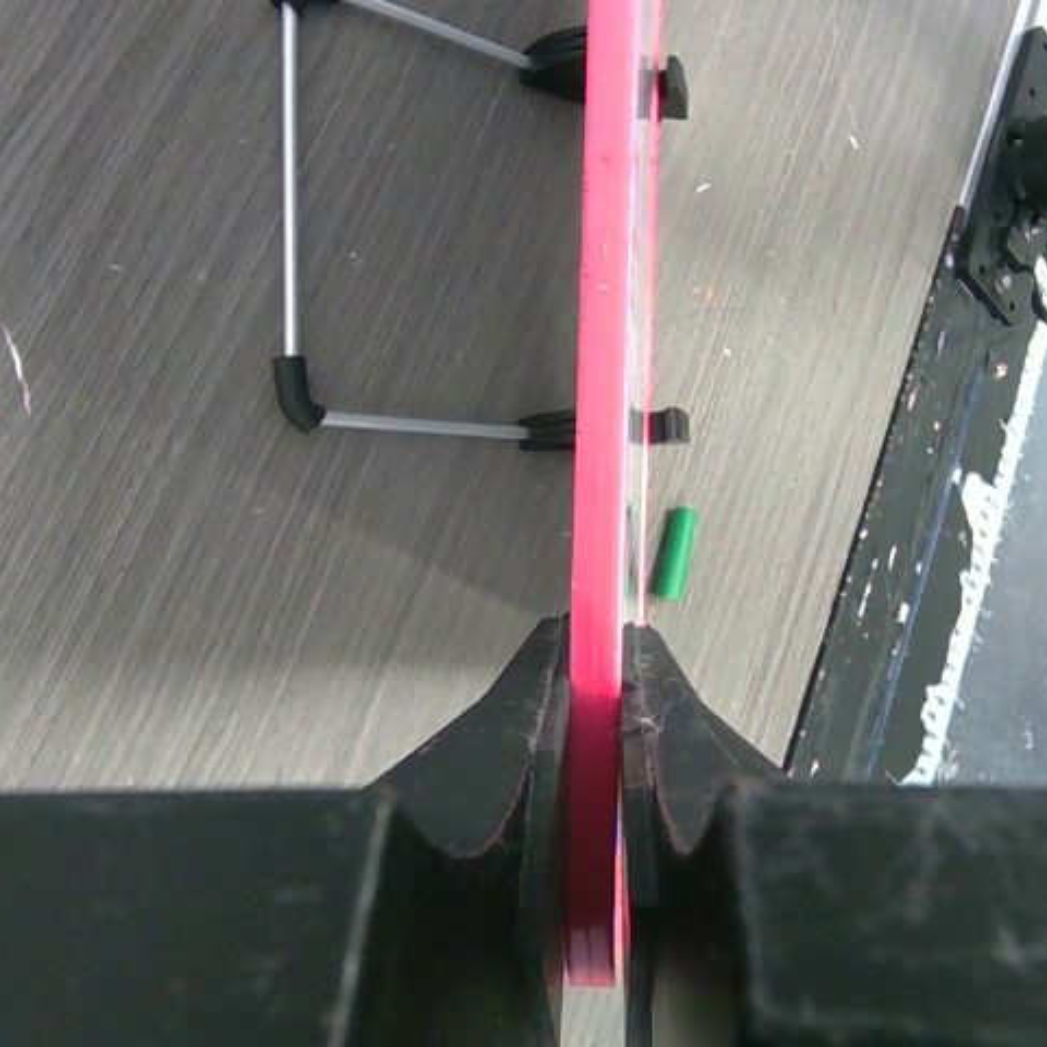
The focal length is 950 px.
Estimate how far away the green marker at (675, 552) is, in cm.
42.8
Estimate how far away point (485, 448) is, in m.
0.37
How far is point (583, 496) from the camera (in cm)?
11.5
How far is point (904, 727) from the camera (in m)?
0.54
